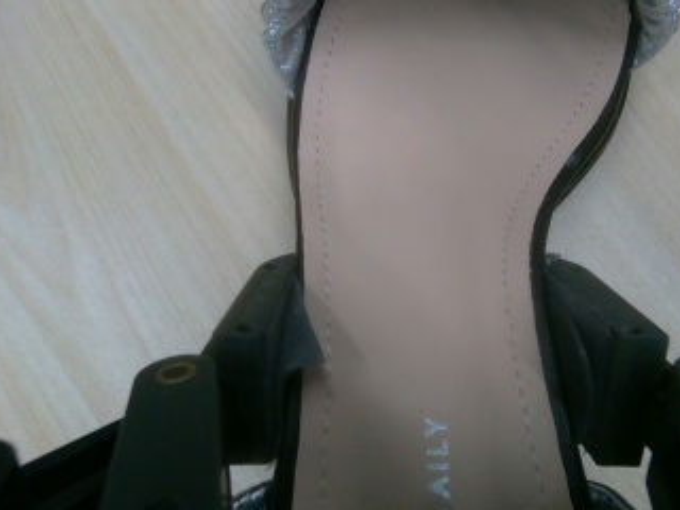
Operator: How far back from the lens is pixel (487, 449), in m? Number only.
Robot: 0.078
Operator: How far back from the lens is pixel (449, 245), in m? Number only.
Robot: 0.090
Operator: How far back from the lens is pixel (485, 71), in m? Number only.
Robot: 0.103
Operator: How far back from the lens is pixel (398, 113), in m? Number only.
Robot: 0.101
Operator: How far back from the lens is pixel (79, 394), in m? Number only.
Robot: 0.133
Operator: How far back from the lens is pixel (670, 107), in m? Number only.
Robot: 0.122
